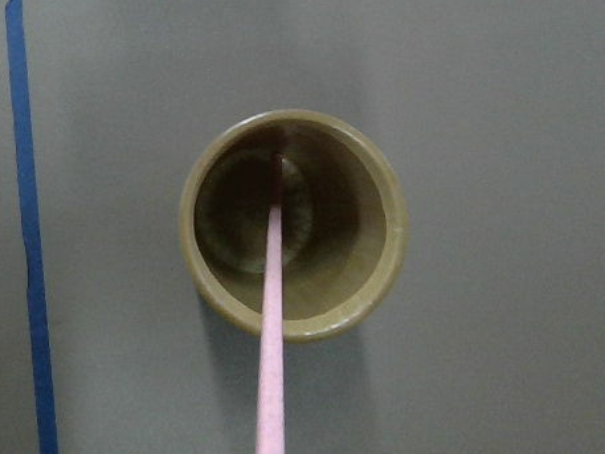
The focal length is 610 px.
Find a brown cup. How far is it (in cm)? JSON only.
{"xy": [350, 269], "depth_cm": 25.4}
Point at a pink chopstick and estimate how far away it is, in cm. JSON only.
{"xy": [270, 385], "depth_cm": 15.9}
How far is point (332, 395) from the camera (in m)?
0.34
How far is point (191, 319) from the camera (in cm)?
34.4
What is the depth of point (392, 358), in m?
0.35
